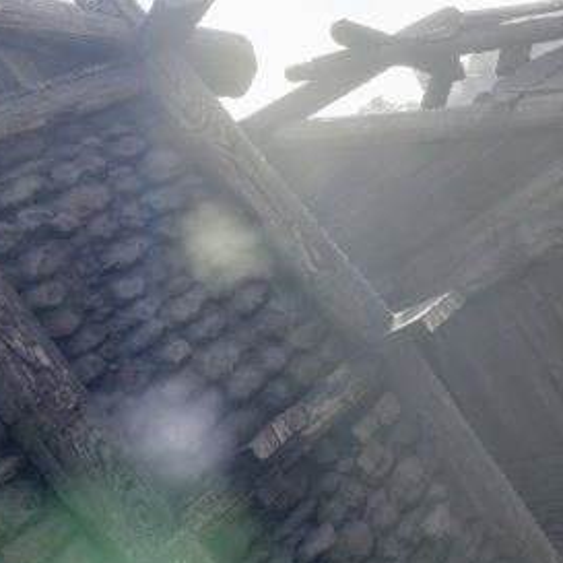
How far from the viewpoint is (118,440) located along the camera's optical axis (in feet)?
12.3

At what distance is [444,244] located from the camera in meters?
8.39

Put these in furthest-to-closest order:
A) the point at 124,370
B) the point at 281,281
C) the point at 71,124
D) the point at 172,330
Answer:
the point at 281,281
the point at 71,124
the point at 172,330
the point at 124,370

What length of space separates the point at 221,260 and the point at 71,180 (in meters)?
1.22

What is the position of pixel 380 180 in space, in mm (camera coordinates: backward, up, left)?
(-8635, 1236, -1190)

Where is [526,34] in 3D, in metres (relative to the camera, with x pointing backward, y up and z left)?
(-7.63, 2.60, -2.55)

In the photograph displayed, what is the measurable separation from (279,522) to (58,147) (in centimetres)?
297

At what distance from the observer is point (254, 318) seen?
4815mm

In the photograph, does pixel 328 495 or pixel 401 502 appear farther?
pixel 401 502

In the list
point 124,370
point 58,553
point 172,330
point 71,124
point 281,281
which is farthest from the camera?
point 281,281

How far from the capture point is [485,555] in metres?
5.09

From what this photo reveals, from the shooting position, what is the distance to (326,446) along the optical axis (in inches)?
183

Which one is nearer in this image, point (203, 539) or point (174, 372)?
point (203, 539)

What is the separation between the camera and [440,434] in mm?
5144

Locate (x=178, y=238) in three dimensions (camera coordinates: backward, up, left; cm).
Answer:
(-475, 30, 77)

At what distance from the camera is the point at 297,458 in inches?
174

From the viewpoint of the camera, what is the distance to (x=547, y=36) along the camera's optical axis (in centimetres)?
755

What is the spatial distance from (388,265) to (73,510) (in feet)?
21.0

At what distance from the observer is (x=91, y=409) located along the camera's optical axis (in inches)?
147

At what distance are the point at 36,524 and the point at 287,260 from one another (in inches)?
104

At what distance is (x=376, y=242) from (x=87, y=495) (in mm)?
6310

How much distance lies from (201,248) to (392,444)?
2031 millimetres

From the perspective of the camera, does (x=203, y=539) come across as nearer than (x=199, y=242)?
Yes
